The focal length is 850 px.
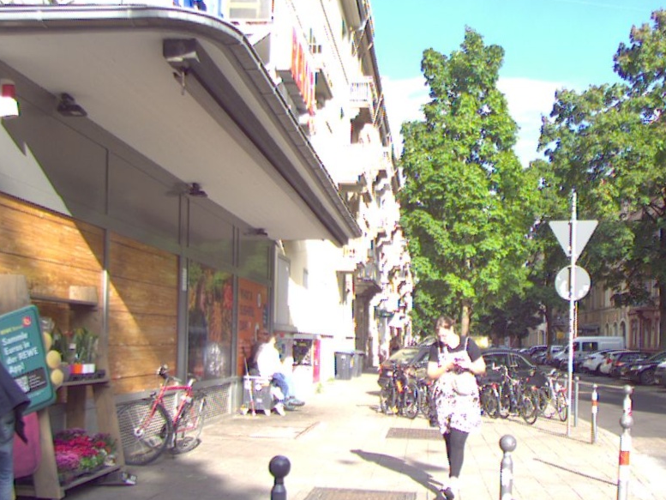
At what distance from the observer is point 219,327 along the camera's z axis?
14010 millimetres

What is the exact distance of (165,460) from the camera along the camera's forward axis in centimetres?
916

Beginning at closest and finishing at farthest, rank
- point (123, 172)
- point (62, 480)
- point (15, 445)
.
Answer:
point (15, 445)
point (62, 480)
point (123, 172)

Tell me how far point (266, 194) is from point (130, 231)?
12.3ft

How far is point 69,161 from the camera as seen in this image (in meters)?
8.25

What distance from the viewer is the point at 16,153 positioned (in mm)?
7259

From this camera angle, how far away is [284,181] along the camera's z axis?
1097cm

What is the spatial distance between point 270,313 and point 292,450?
7.95 m

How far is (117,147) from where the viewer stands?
963cm

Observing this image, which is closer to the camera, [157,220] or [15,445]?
[15,445]

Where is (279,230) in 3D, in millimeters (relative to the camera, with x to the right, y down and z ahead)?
(-1099, -364, 17517)

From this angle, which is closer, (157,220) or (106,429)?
(106,429)

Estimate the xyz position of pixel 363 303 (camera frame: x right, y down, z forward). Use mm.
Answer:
(1463, 2517, 41427)

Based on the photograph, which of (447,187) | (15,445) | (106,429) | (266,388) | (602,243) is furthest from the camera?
(602,243)

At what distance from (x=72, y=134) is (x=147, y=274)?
2521mm

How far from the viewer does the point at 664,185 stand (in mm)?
37204

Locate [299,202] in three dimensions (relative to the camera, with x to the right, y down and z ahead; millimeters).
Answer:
(-482, -656, 12676)

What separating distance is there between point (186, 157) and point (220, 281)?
146 inches

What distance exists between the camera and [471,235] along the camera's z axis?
104 feet

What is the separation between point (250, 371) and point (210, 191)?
3.80m

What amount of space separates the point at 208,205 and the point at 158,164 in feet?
8.03

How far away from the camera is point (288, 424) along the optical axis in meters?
13.2

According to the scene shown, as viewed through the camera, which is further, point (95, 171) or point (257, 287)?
point (257, 287)
